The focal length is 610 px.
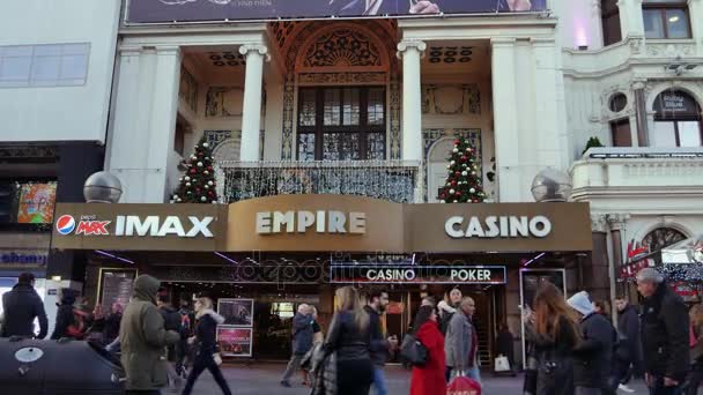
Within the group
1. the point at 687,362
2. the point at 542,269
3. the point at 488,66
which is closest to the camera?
the point at 687,362

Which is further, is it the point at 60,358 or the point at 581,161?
the point at 581,161

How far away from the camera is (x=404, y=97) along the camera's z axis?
2005 cm

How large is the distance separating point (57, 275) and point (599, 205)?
16.8m

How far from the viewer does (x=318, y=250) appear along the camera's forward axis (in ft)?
50.8

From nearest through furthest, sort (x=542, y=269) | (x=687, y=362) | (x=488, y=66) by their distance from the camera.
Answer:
(x=687, y=362), (x=542, y=269), (x=488, y=66)

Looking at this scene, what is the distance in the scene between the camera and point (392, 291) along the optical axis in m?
19.5

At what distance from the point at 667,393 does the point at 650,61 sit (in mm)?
17475

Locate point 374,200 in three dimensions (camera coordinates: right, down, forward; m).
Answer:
(0.58, 0.07, 15.85)

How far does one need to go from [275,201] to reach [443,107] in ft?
34.3

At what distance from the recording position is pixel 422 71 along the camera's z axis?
77.7 ft

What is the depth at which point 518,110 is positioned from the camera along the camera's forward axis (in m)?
19.9

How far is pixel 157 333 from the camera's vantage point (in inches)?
230

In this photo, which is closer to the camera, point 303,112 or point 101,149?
point 101,149

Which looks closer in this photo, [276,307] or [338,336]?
[338,336]

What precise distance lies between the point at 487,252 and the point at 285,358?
7.40 metres

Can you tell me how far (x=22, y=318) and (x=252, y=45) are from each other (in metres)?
14.0

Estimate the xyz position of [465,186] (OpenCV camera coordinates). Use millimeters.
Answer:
(3363, -324, 18094)

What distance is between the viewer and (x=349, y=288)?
20.6 feet

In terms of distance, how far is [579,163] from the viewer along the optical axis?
61.9 feet

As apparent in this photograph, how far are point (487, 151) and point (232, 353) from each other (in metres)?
11.7

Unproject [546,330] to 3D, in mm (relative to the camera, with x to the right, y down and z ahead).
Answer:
(1806, 1238, 5680)

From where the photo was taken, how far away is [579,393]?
5.76 m
